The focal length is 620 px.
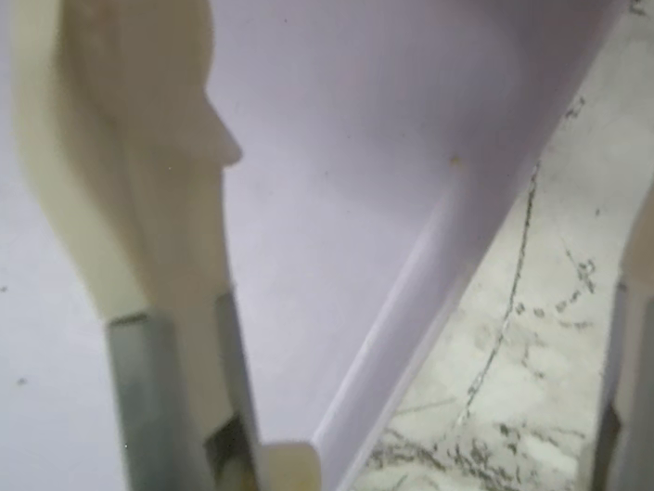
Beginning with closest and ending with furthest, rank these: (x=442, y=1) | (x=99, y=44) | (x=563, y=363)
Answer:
(x=99, y=44) < (x=442, y=1) < (x=563, y=363)

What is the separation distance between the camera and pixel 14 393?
0.156 meters

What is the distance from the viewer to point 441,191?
0.128 metres

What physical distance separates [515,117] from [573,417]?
80mm

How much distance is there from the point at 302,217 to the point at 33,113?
69mm

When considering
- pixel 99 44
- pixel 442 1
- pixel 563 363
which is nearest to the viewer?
pixel 99 44

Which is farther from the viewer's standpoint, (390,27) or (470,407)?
(470,407)

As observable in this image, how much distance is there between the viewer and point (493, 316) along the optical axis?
145 mm

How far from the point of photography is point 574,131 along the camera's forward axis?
0.403ft

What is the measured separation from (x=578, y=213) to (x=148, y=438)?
97 mm

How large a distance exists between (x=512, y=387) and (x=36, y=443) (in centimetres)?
11.0

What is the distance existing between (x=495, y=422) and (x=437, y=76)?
0.087 m

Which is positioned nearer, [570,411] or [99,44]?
[99,44]

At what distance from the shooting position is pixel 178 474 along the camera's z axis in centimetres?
7.5

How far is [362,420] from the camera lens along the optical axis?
5.90 inches

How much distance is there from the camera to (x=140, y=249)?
7.5cm

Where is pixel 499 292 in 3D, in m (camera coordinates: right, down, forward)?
(0.040, 0.010, 0.142)

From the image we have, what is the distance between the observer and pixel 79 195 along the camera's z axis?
2.79 inches

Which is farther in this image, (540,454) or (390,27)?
(540,454)

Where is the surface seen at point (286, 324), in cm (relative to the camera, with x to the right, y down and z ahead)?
(-0.8, 1.5, 14.5)

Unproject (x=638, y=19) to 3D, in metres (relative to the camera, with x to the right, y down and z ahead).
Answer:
(0.062, -0.042, 0.111)

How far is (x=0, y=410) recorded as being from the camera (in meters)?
0.158
